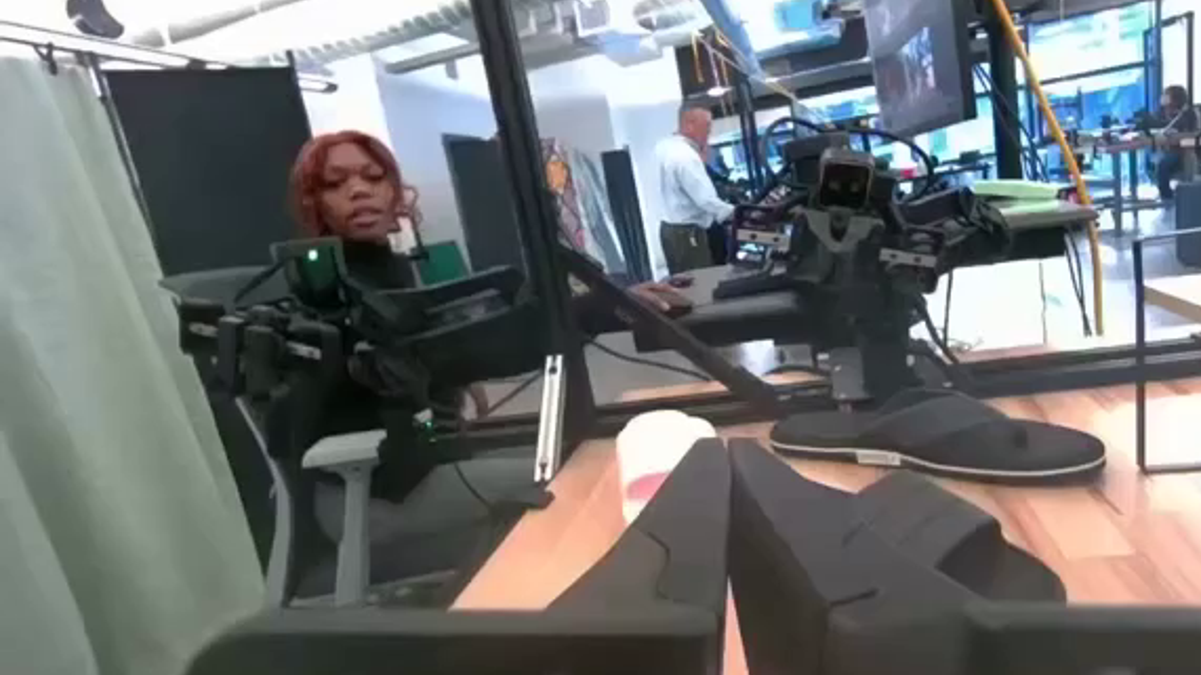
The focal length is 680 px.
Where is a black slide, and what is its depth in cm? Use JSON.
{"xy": [937, 432], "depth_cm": 56.9}
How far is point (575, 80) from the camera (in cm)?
458.9
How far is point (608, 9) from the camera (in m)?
4.492
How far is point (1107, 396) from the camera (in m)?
0.668
